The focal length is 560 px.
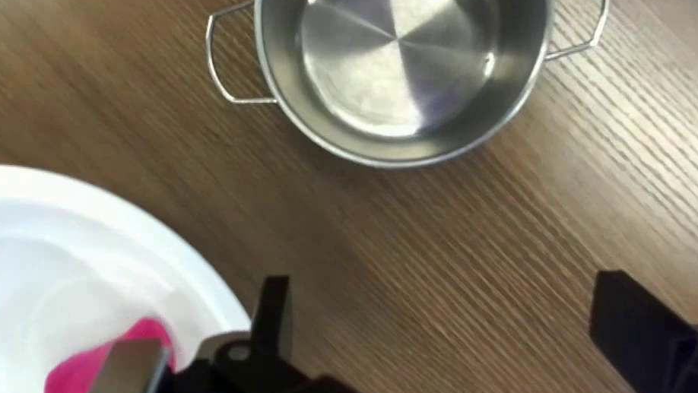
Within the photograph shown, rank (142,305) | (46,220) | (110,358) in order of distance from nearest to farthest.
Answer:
1. (110,358)
2. (46,220)
3. (142,305)

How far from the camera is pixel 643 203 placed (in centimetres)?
25.6

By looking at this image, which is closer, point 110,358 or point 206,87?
point 110,358

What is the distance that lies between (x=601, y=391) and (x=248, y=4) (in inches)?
9.85

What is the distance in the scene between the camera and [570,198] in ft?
0.847

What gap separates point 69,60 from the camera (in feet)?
0.880

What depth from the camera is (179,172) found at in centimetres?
27.3

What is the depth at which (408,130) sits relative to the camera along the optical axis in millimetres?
258

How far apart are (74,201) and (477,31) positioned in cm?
18.1

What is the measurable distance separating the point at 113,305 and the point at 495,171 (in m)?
0.202

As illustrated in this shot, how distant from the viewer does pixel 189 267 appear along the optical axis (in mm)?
219

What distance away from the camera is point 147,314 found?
11.19 inches

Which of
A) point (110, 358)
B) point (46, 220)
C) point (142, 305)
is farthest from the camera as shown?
point (142, 305)

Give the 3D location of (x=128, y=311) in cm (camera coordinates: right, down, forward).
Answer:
(-11.3, 5.9, 28.5)

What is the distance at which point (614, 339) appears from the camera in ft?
0.486

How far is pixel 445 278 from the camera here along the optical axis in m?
0.269

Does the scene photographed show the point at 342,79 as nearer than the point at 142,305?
Yes

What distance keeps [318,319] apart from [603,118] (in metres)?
0.163

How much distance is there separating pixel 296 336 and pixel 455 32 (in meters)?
0.165

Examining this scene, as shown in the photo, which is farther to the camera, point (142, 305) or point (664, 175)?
point (142, 305)

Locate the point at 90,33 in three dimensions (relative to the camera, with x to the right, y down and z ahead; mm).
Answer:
(-120, -76, 265)

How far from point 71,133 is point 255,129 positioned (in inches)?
3.63

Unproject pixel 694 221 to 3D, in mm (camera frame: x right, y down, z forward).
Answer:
(158, 12, 256)
